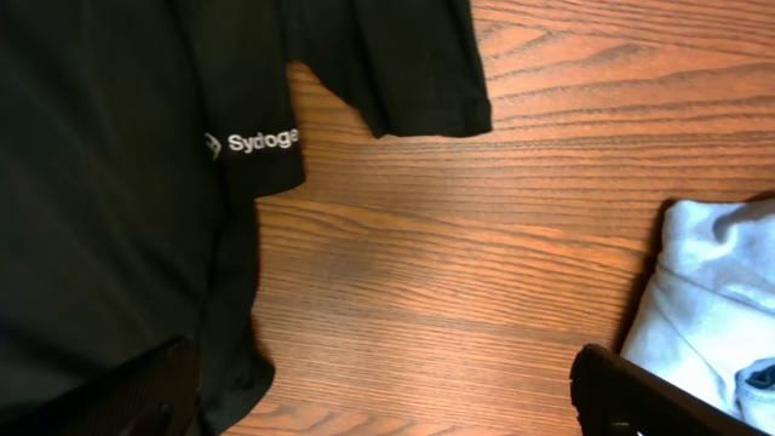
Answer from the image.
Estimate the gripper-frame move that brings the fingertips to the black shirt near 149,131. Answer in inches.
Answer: left by 5.1 in, up by 0.9 in and forward by 5.5 in
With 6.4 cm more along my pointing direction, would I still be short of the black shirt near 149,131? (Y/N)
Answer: Y
